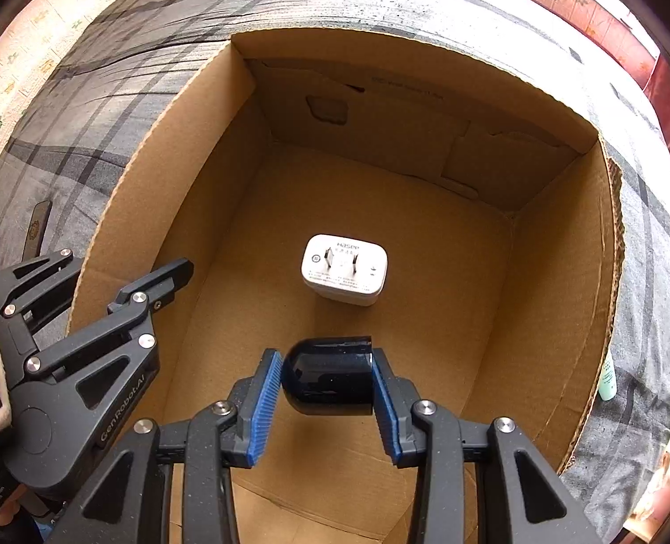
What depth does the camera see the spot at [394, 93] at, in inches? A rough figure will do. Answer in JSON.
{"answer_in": 5}
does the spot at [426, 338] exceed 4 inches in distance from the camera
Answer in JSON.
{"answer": true}
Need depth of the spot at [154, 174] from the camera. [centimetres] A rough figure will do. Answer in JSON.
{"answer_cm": 11}
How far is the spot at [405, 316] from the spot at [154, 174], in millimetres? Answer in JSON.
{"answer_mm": 170}
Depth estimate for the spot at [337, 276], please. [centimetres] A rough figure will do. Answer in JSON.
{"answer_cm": 13}
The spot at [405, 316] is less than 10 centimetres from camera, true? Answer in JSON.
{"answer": false}
